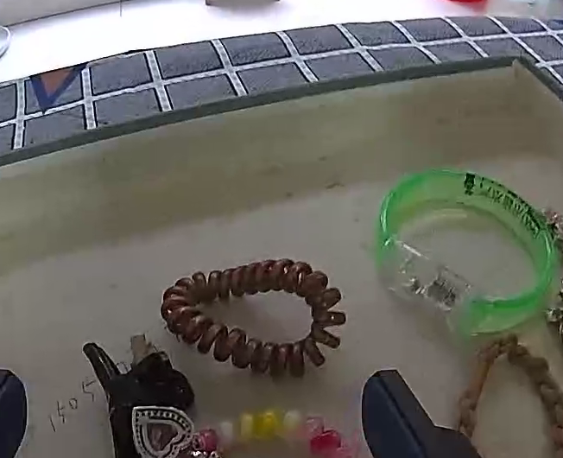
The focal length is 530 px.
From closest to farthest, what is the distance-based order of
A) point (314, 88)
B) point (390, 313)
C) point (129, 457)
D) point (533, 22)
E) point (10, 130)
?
point (129, 457)
point (390, 313)
point (314, 88)
point (10, 130)
point (533, 22)

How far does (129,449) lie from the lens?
5.52 inches

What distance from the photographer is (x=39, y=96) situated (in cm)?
29.7

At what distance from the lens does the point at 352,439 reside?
0.515 ft

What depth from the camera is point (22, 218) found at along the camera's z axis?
21.6 cm

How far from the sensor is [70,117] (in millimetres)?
281

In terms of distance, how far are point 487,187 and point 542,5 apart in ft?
6.31

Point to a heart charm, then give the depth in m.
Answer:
(149, 418), 0.142 m

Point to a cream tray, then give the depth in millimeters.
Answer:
[188, 198], 228 millimeters

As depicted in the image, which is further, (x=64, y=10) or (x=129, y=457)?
(x=64, y=10)

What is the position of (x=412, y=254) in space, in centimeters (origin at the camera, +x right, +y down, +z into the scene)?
(4.7, 0.9, 18.7)

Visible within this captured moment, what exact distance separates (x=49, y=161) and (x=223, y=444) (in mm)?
139

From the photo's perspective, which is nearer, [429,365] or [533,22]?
[429,365]

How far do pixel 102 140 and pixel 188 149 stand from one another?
0.124ft

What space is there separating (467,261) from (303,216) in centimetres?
7.1

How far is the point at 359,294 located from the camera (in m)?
0.20

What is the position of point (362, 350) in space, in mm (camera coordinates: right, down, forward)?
(28, 41, 179)

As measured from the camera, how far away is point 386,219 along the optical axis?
199 mm

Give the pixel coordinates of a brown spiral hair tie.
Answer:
(253,319)

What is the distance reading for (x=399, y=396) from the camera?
9.7 centimetres
